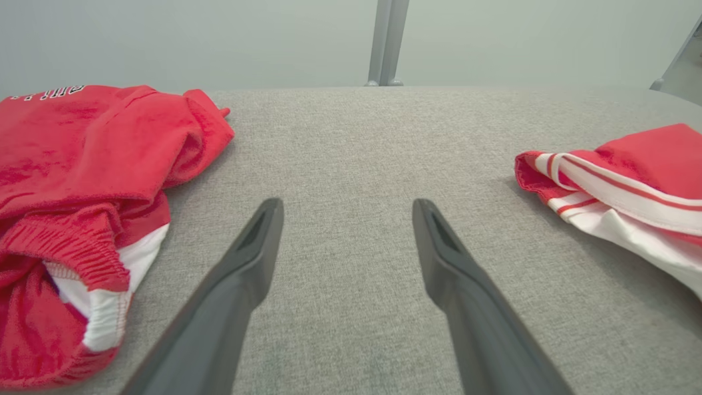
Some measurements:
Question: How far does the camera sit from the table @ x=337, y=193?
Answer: 223 millimeters

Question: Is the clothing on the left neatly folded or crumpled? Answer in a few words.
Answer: It is crumpled.

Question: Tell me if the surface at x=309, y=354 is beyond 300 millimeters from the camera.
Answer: no

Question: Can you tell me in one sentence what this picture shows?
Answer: Two dark gripper fingers reach over a grey textured surface, with a crumpled red and white garment on the left and another red and white piece of fabric on the right.

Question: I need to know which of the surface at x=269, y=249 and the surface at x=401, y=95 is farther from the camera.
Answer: the surface at x=401, y=95

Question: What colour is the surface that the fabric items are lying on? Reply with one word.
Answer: Grey

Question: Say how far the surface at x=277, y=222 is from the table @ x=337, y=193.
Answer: 124 millimeters

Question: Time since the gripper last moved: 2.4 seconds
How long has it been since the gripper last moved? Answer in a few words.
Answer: 2.4 seconds

